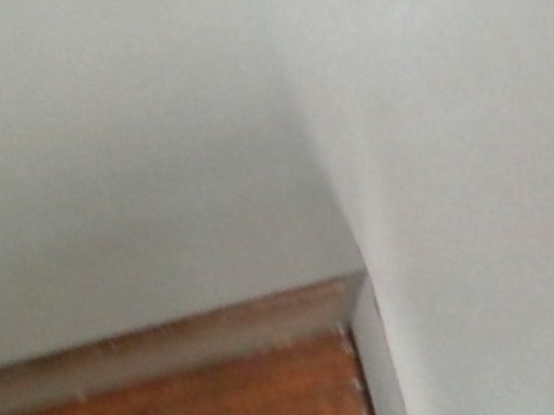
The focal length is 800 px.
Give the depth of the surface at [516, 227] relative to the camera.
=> around 52.0 cm
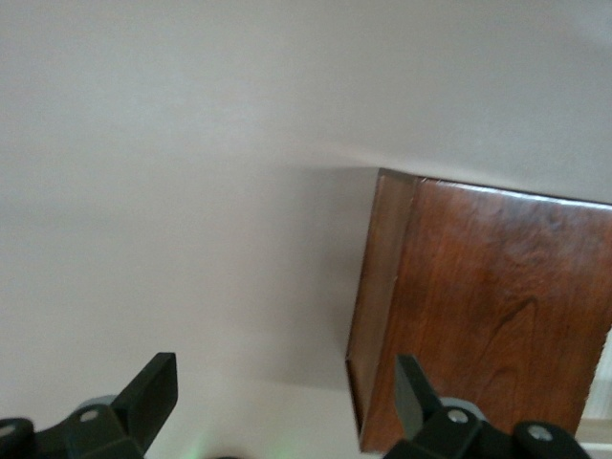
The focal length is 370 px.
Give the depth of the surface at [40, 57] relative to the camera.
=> around 56.4 cm
